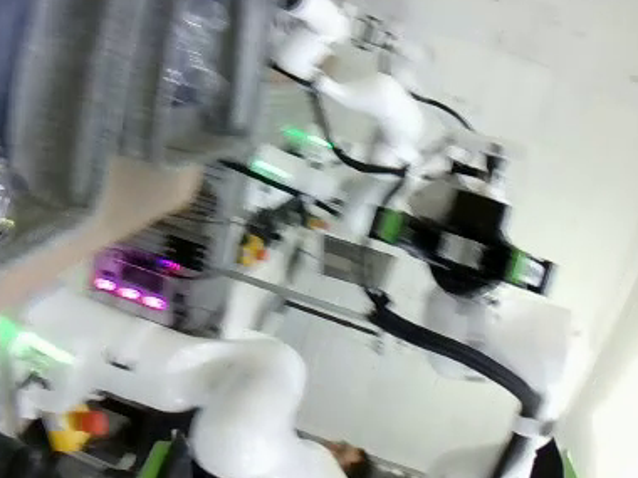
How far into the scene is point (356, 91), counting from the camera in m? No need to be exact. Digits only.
1.4
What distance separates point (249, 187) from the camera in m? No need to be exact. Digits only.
1.9
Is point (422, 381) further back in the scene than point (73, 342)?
Yes
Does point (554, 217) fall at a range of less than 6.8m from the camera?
Yes
